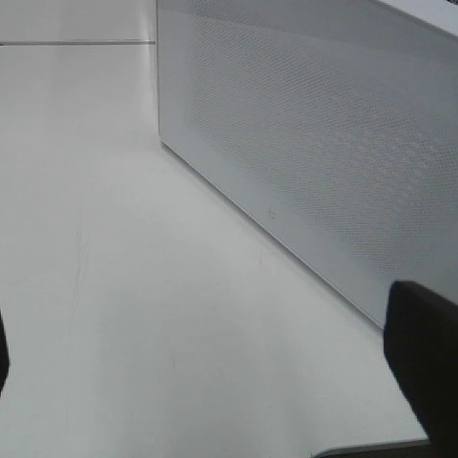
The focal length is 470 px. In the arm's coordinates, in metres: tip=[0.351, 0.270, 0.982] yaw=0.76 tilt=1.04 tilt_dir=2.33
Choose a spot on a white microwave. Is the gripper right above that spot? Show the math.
White microwave: at (343, 118)
Where the gripper would land: below the image
Gap right in the image ≈ 0.104 m
Gap up in the image ≈ 0.204 m
Image right, in the arm's axes = (cos(yaw), sin(yaw)) = (cos(0.76), sin(0.76)) = (0.725, 0.689)
Image up, in the arm's axes = (-sin(yaw), cos(yaw)) = (-0.689, 0.725)
Move = gap right × image right + gap up × image up = 0.104 × (0.725, 0.689) + 0.204 × (-0.689, 0.725) = (-0.065, 0.220) m
New position = tip + move = (0.351, 0.270) + (-0.065, 0.220) = (0.286, 0.490) m
Distance to move = √((-0.065)² + 0.220²) = 0.229 m
Lined up (within 0.02 m)? 0.229 ≥ 0.02, so no
